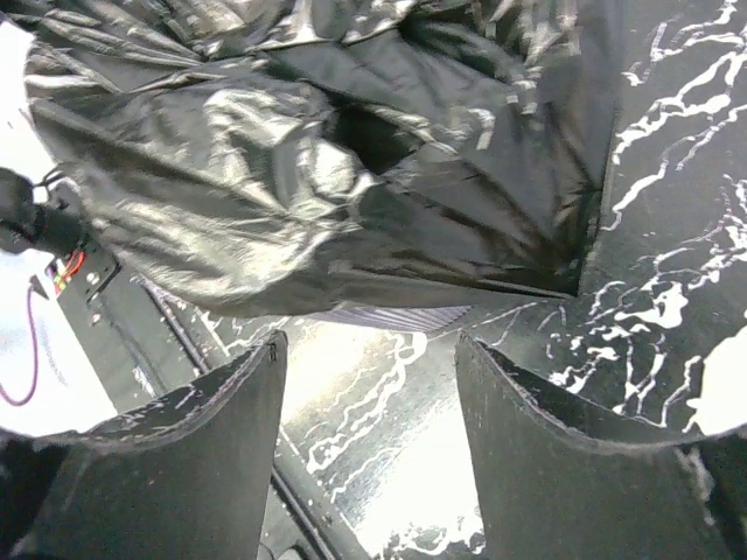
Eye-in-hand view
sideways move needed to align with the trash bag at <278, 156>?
left 3.3 centimeters
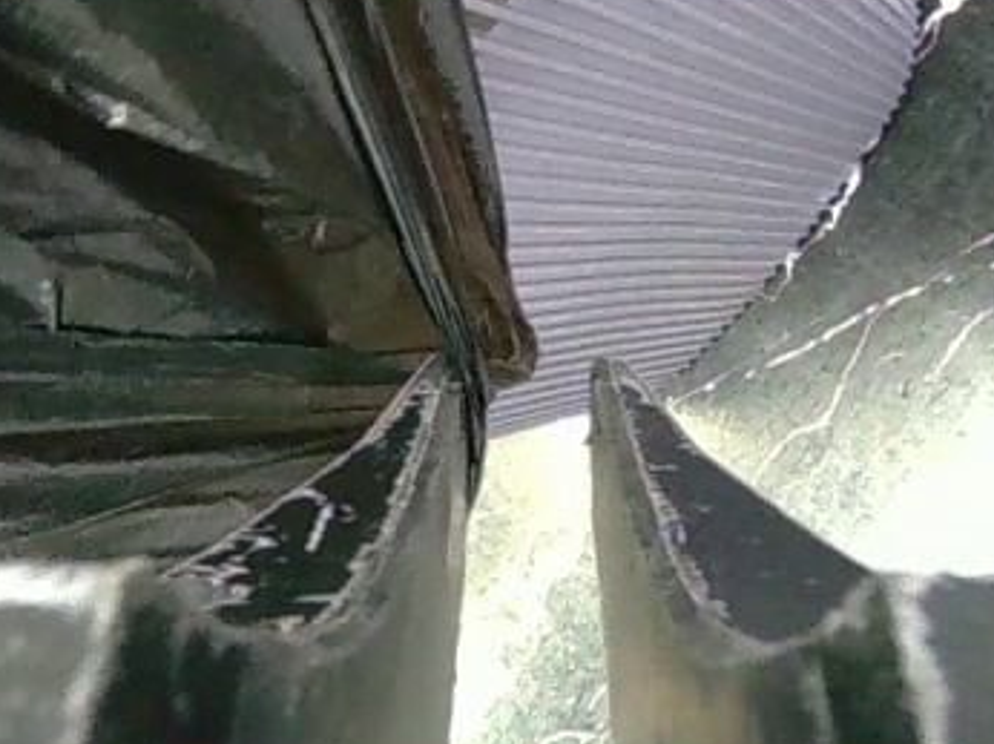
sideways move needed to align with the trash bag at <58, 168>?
left 5.5 centimeters
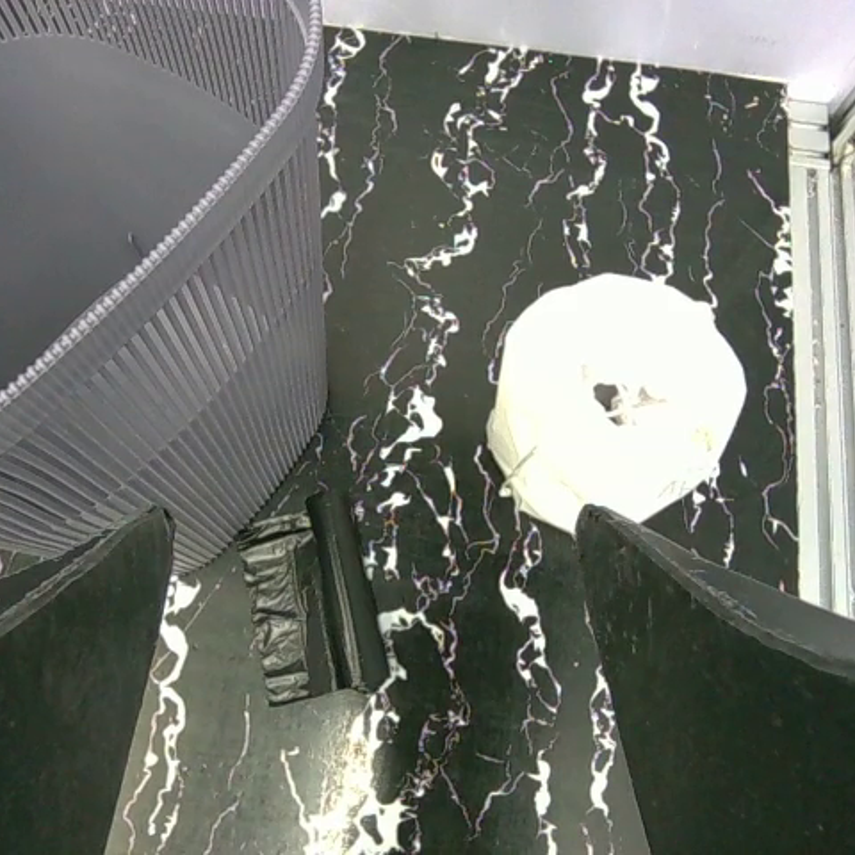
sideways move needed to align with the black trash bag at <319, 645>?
left 3.9 centimeters
